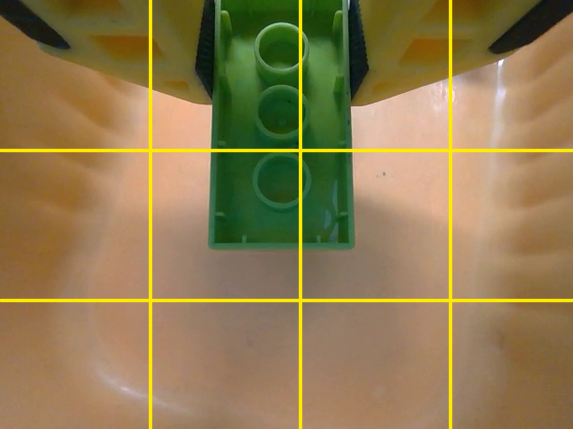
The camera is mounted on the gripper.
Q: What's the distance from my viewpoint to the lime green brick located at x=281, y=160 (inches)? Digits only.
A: 3.5
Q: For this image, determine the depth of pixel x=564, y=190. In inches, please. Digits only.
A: 3.8
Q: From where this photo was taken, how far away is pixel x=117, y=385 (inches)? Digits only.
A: 4.4
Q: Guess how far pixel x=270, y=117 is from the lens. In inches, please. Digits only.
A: 3.6
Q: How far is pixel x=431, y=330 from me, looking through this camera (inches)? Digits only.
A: 4.3
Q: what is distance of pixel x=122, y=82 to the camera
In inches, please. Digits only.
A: 5.0
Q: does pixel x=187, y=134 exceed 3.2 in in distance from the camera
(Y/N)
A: Y
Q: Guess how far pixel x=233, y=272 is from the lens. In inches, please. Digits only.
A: 4.6
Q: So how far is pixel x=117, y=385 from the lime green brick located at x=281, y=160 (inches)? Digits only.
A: 3.5
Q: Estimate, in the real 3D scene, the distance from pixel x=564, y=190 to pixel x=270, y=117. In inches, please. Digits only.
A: 3.4
